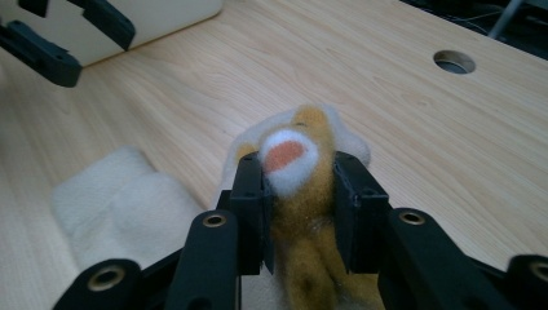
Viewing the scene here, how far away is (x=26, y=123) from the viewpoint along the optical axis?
0.290 metres

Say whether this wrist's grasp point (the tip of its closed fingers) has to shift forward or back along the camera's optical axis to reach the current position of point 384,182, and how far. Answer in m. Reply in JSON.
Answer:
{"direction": "forward", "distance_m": 0.134}

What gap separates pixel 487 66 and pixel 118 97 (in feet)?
1.438

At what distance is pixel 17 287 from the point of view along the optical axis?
0.197 meters

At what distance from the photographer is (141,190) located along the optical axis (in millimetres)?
207

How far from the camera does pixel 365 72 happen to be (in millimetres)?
335

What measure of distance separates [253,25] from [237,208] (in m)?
0.382

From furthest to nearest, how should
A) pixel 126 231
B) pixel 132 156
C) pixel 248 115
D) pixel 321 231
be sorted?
1. pixel 248 115
2. pixel 132 156
3. pixel 126 231
4. pixel 321 231

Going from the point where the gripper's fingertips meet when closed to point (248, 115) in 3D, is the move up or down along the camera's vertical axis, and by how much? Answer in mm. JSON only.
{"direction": "up", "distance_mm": 47}

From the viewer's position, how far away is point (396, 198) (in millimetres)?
237

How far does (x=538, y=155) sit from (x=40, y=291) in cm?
42.9

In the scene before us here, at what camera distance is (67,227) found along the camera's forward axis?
8.27 inches

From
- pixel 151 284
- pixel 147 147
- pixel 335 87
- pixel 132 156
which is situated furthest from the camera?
pixel 335 87

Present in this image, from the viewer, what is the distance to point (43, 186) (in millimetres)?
245

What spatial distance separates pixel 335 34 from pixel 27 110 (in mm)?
379

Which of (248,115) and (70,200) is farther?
(248,115)

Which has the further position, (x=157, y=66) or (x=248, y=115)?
(x=157, y=66)

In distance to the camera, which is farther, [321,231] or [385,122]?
[385,122]

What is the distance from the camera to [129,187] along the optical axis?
8.42 inches

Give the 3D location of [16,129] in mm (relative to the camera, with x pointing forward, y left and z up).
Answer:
(284, 262, 25)

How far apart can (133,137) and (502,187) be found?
342 mm

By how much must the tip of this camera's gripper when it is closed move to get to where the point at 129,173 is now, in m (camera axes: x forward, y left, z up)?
(0.116, 0.126, -0.009)

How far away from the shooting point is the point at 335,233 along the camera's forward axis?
93 millimetres

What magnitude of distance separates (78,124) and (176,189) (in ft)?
0.526

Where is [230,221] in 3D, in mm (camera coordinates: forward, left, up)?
(69, 10, -16)

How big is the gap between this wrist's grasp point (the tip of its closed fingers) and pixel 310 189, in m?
0.020

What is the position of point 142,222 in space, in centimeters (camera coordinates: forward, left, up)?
(19.7, 9.2, -4.8)
